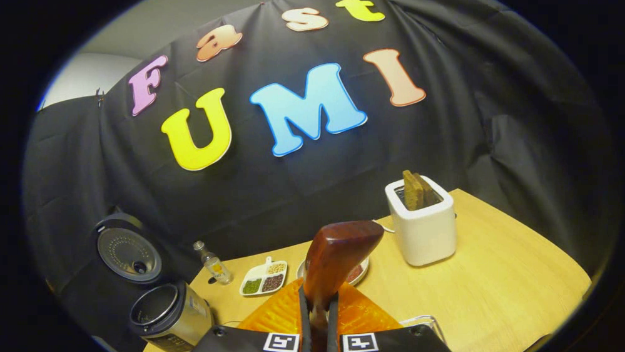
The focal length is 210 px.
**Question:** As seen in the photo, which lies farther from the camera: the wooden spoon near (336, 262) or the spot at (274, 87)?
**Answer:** The spot at (274, 87).

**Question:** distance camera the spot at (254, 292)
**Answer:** 471mm.

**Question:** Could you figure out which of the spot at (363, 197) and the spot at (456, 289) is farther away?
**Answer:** The spot at (363, 197).

